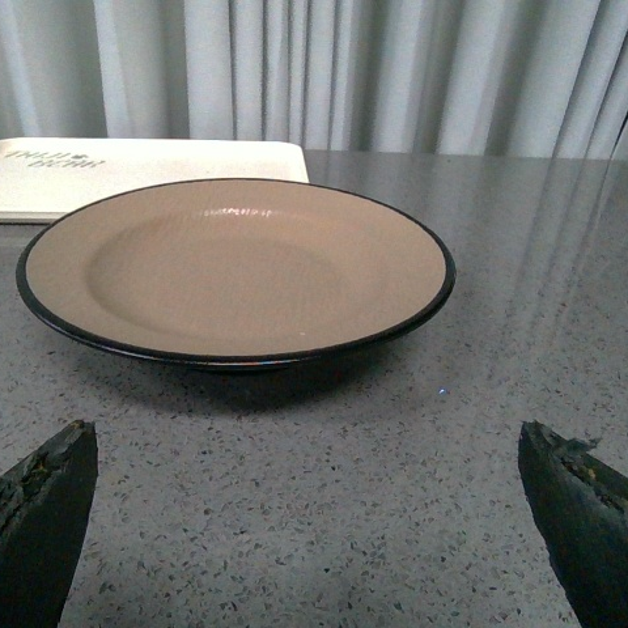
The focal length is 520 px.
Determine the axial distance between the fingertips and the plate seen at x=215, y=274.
21.6 cm.
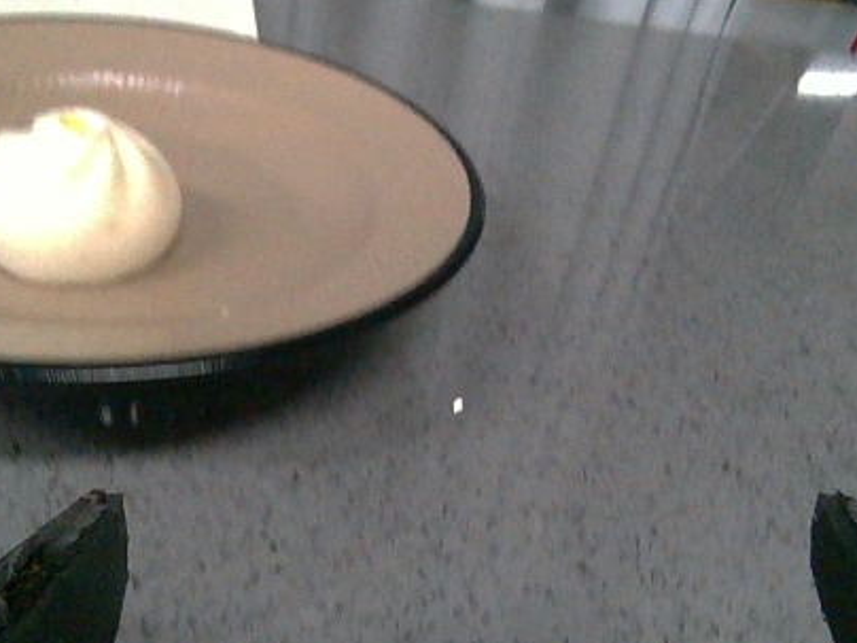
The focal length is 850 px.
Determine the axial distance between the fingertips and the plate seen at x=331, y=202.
19.5 cm.
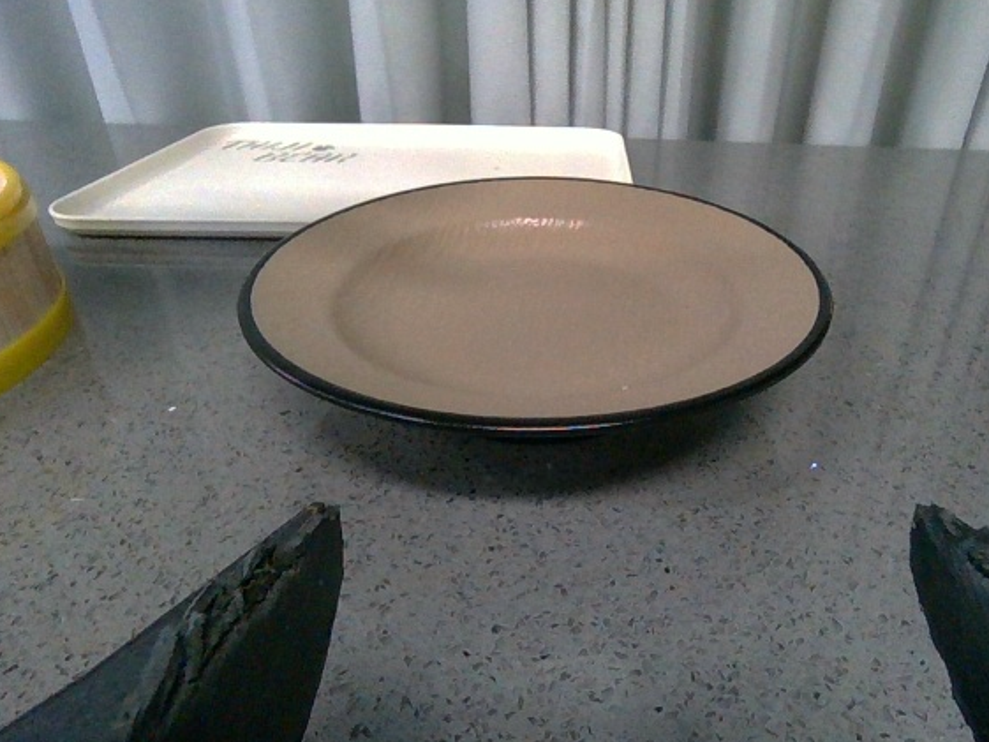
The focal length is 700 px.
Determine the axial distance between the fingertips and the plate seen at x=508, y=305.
21.5 cm.
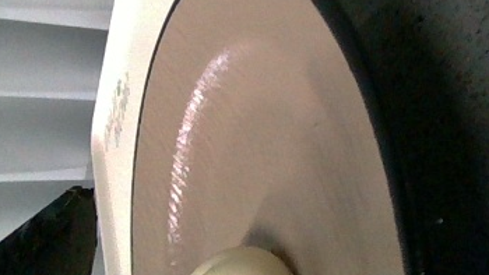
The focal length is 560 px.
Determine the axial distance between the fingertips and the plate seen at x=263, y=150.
10.4 cm.
